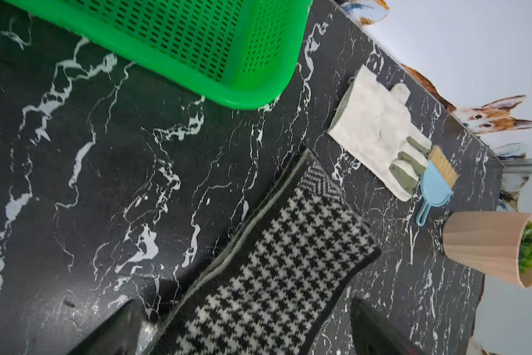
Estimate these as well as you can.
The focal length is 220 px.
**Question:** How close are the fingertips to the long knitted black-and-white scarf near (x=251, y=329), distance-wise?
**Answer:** 247 mm.

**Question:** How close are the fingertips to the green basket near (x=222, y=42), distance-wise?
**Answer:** 290 mm.

